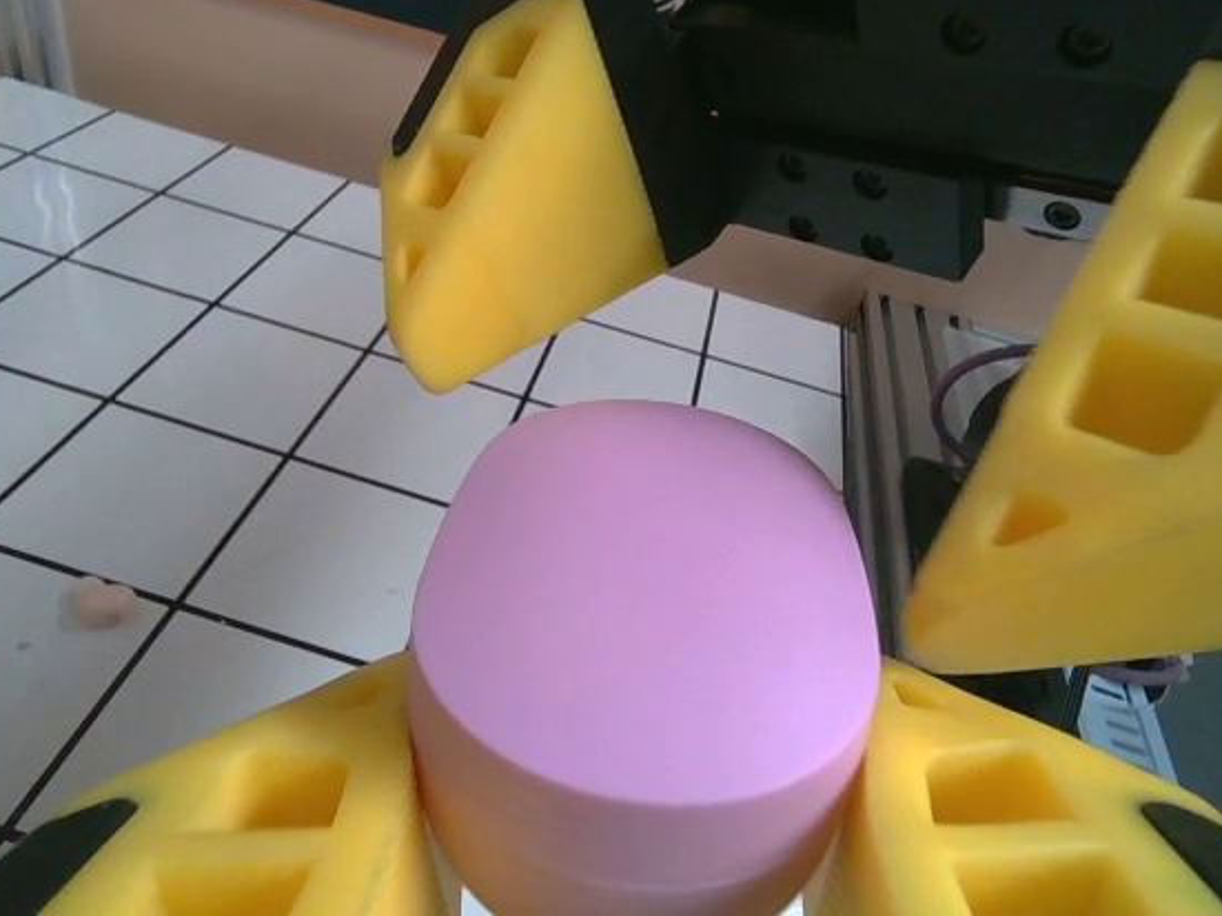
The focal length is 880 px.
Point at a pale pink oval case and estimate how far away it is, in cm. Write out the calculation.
Location: (644, 639)
Edge pixels: (413, 658), (879, 658)
Apparent span = 879 - 413 = 466 px
Real span ≈ 3.7 cm
Depth = focal length × real span / apparent span = 880 × 3.7 / 466 = 7.0 cm
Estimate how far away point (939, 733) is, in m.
0.071
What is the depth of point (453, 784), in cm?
6.4
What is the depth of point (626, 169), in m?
0.155
